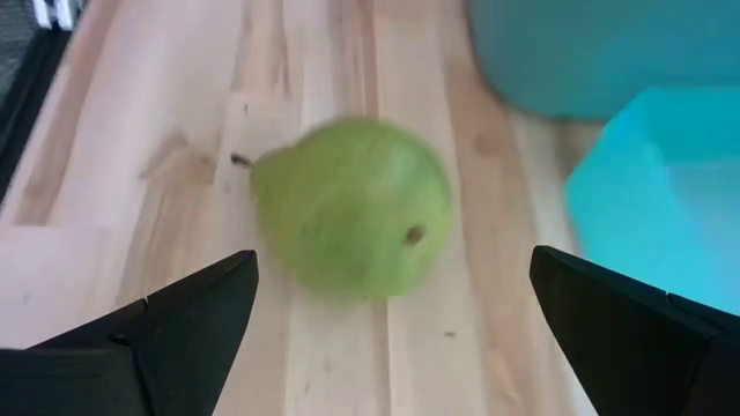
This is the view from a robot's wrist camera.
Query: quick q: the green pear @ (353, 208) farther from cam than the spot at (424, 340)? (Y/N)
Result: N
Query: quick q: the spot at (239, 222) farther from cam than the spot at (660, 376)? (Y/N)
Result: Y
Query: quick q: the spot at (348, 353) farther from cam than the spot at (113, 83)? (Y/N)
Result: N
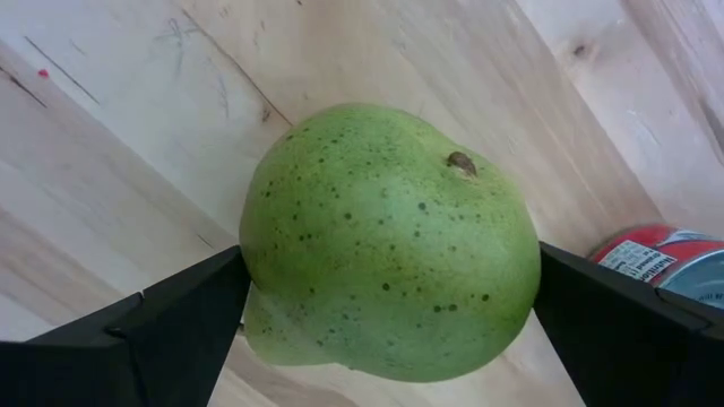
Query: quick q: the red-labelled can @ (662, 271) farther from cam than the spot at (475, 323)? (Y/N)
Result: Y
Query: quick q: the green pear @ (390, 242) farther from cam than the spot at (603, 152)? (Y/N)
Result: N
Query: quick q: the spot at (596, 250) farther from cam than the spot at (408, 133)? (Y/N)
Result: Y
